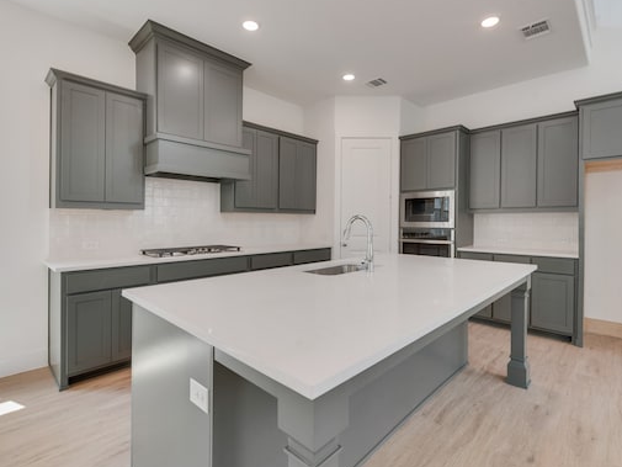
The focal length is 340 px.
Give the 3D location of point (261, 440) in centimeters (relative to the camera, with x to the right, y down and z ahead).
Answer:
(-18, 75, 125)

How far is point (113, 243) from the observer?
10.6ft

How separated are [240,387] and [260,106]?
4.06m

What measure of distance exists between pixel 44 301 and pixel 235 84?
106 inches

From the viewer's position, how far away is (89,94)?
2761 mm

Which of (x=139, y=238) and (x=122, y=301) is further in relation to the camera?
(x=139, y=238)

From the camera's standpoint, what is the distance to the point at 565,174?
3.60 meters

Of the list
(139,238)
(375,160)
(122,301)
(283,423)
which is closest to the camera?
(283,423)

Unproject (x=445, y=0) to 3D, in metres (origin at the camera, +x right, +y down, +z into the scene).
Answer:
(1.05, -1.82, 2.58)

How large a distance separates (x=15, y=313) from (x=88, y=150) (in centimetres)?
142

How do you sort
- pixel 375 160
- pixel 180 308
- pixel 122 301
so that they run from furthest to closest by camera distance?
pixel 375 160
pixel 122 301
pixel 180 308

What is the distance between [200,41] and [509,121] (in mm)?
3791

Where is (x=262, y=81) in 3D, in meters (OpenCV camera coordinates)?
(-0.60, -1.89, 4.17)

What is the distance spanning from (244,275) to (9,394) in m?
1.98

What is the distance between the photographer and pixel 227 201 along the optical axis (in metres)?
3.98

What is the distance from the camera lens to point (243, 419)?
1.20 metres

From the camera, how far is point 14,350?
275 centimetres

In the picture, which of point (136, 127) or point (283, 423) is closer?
point (283, 423)

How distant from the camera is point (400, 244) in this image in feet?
15.1

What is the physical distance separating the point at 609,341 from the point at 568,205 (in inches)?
57.1

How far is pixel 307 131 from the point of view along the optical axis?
5.06 meters

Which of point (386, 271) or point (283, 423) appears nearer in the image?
point (283, 423)

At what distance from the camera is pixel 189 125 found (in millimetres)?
3216
